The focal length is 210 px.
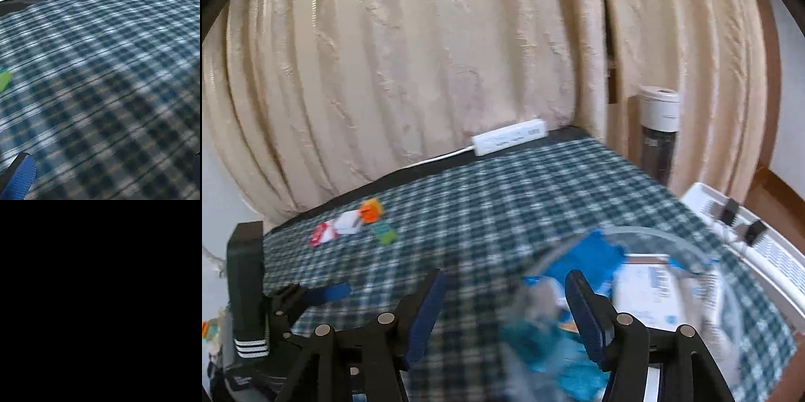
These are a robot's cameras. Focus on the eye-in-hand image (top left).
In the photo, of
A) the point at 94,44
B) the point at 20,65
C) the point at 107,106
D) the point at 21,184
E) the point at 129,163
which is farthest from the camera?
the point at 94,44

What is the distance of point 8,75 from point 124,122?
0.149 metres

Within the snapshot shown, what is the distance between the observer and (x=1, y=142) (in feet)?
0.607

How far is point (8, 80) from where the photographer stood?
23.6 centimetres

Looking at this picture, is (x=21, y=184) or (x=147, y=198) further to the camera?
(x=147, y=198)

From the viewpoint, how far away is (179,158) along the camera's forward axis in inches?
6.79

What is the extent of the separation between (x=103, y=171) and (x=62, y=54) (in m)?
0.166

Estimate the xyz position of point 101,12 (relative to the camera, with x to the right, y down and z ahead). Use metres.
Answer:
(0.000, -0.156, 0.347)

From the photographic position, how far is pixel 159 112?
0.678ft

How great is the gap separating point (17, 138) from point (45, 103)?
0.048 m

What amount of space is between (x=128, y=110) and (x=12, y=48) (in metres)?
0.194

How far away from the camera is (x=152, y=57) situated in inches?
10.33

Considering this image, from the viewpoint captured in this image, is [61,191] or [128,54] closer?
[61,191]

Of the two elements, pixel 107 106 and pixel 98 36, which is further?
pixel 98 36

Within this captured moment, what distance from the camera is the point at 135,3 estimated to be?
0.375 meters

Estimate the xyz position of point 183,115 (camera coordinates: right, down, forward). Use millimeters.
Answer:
(86, 17, 203)

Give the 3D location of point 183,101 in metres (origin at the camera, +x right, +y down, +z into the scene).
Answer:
(0.091, 0.002, 0.215)

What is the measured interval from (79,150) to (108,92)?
7.3 cm

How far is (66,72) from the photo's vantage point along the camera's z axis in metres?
0.246

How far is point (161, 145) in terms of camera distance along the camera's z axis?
18.2 cm

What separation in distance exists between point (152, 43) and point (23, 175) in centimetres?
25.0

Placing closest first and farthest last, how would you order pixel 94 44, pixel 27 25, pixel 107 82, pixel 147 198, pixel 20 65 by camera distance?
1. pixel 147 198
2. pixel 107 82
3. pixel 20 65
4. pixel 94 44
5. pixel 27 25

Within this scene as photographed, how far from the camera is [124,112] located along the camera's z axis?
0.207 metres
